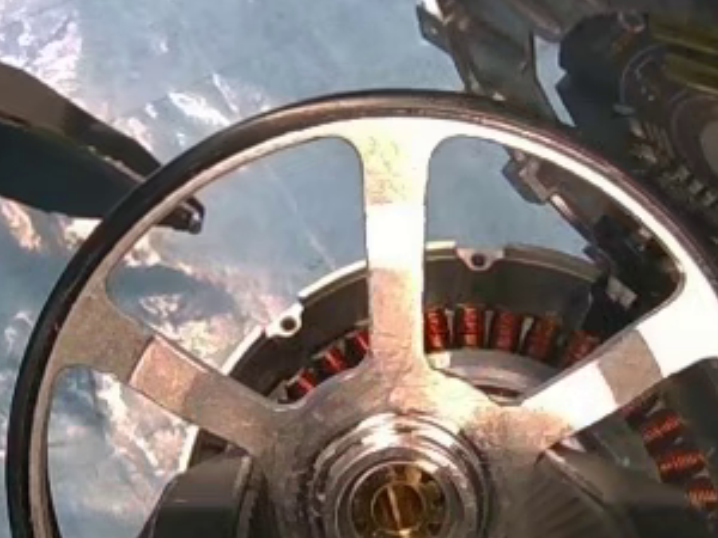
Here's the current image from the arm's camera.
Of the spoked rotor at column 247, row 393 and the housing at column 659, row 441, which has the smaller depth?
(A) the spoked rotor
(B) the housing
A
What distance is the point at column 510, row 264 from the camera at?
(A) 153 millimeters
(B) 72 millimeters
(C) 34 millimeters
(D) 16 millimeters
A
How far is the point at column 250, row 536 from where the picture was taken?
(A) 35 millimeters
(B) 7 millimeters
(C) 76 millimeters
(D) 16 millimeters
C
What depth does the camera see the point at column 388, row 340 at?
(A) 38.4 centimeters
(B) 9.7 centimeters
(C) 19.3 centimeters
B
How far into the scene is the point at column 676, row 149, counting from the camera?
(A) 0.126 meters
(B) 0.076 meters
A
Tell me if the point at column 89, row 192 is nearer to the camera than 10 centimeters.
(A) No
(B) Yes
A
